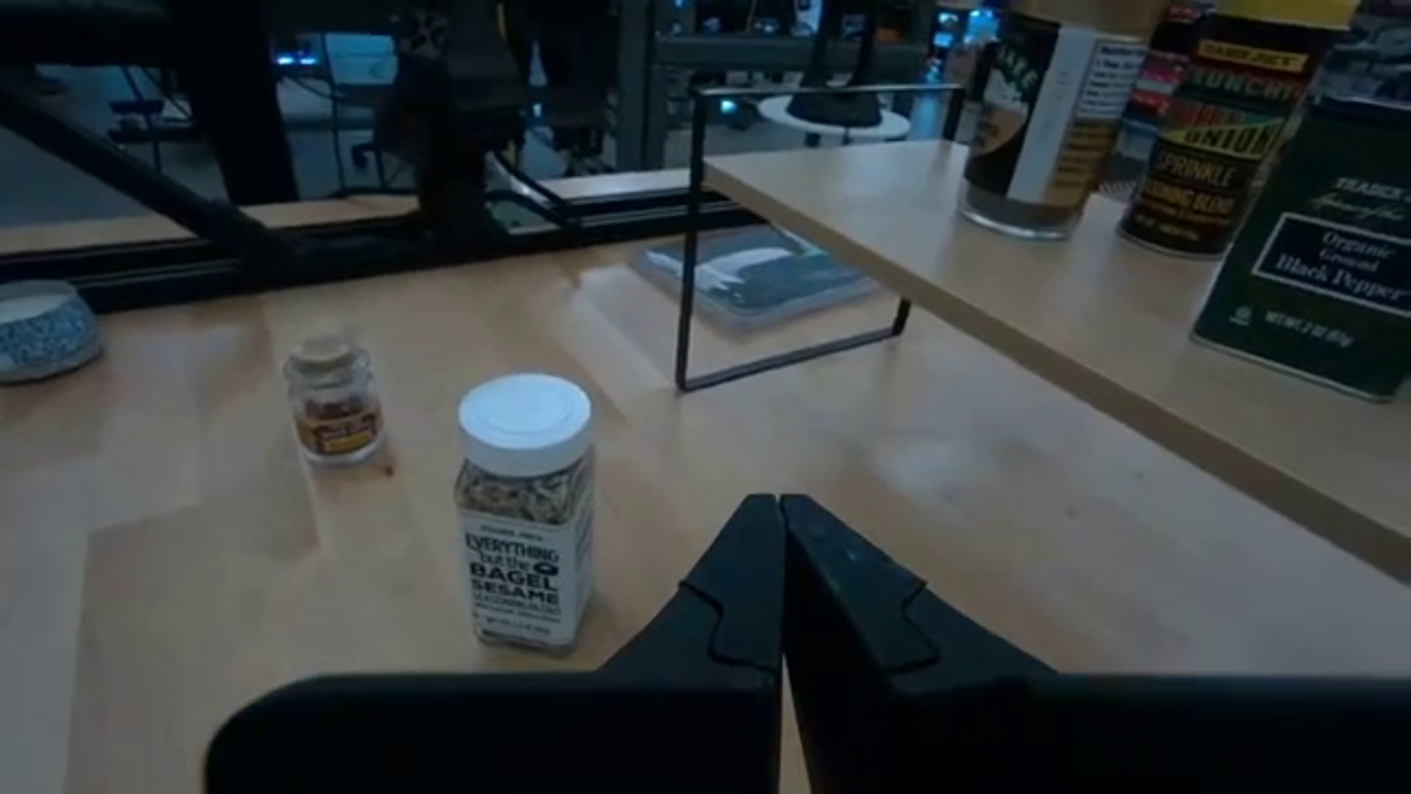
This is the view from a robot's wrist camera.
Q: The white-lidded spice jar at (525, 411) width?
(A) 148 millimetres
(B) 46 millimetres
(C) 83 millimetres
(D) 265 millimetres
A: B
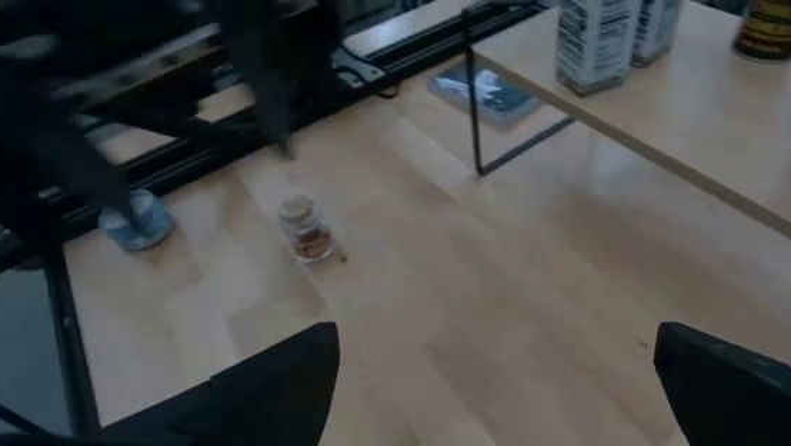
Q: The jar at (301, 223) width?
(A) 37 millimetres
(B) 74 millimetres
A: A
